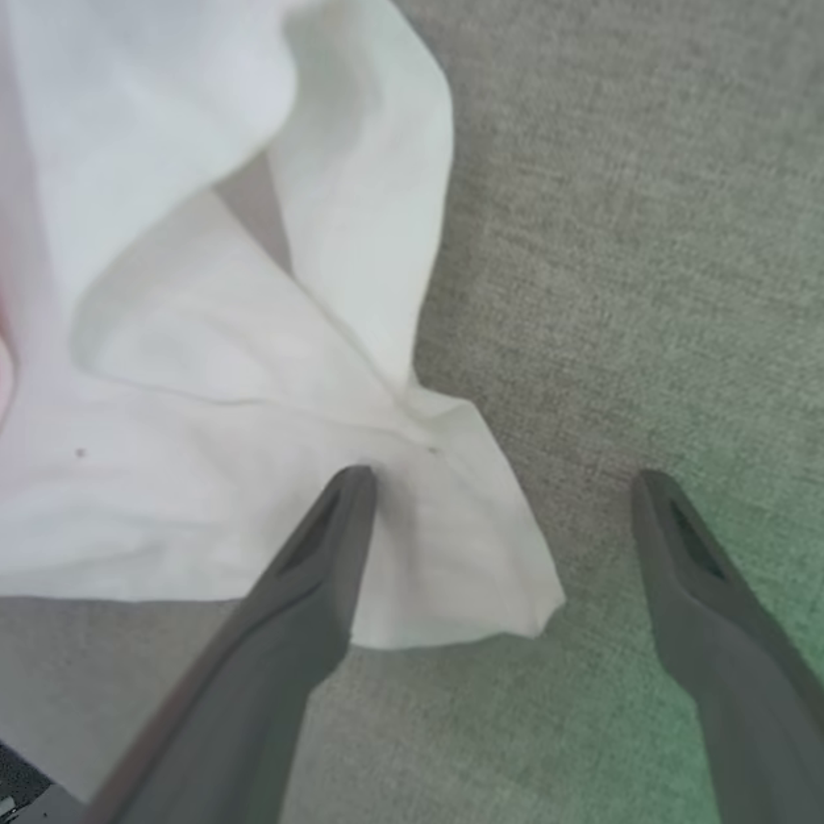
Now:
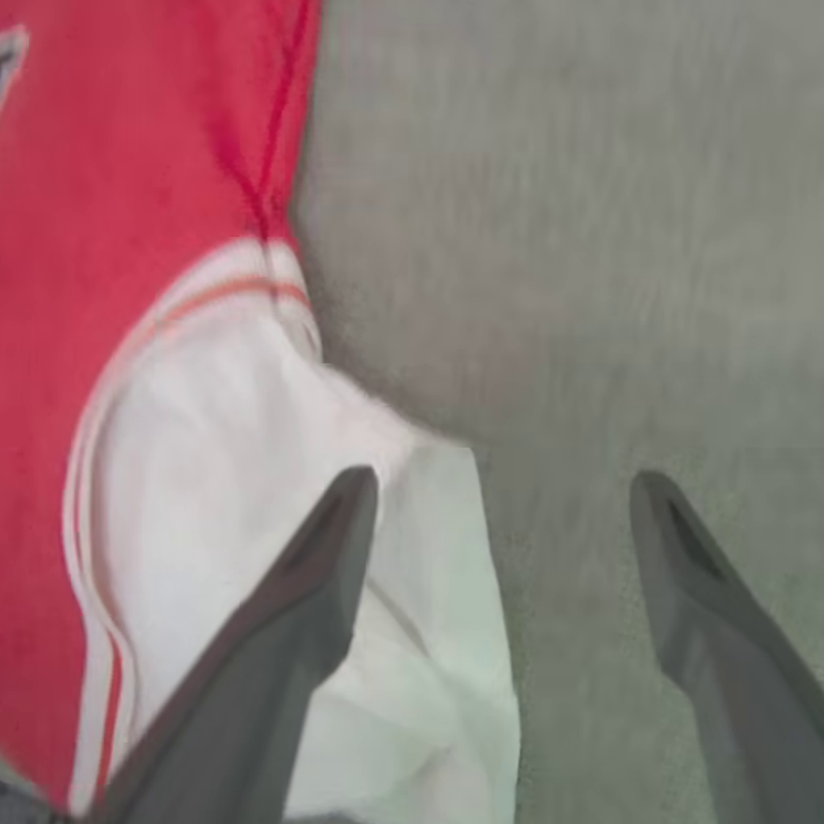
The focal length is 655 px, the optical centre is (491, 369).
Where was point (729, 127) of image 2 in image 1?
out of view
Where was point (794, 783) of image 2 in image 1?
on the gripper
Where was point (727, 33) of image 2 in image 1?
out of view
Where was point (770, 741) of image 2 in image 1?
on the gripper
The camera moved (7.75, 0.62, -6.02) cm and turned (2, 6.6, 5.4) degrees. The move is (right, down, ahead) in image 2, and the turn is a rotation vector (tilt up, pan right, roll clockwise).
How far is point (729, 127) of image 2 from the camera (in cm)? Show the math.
Same point in image 1: out of view, so can't triangulate
Depth by eye ≈ 15.4 cm
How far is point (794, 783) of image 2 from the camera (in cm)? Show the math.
Same point in image 1: it moves with the camera, so can't triangulate
Depth by eye ≈ 6.0 cm
